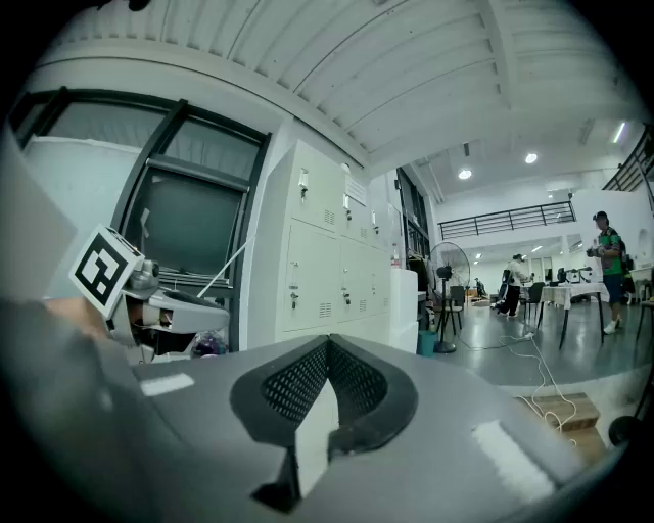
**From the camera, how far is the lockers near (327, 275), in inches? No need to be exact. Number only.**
28

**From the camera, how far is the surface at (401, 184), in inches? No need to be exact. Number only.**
154

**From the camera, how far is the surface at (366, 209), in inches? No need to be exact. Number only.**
40

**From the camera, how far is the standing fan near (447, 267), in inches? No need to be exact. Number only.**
69

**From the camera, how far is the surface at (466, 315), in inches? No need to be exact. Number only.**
119

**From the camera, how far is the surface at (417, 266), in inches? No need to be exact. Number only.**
96

